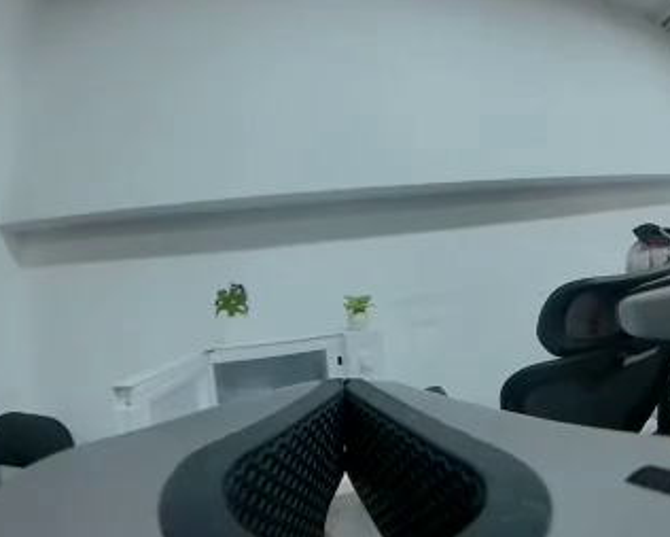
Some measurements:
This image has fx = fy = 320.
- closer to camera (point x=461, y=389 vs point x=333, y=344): point x=333, y=344
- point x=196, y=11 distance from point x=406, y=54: 103.0 cm
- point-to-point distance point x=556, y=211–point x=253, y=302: 147.9 cm
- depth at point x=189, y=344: 115.2 cm
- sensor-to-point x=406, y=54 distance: 123.4 cm
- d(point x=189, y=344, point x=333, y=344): 63.9 cm
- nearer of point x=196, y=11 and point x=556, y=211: point x=196, y=11
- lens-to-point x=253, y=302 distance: 119.4 cm
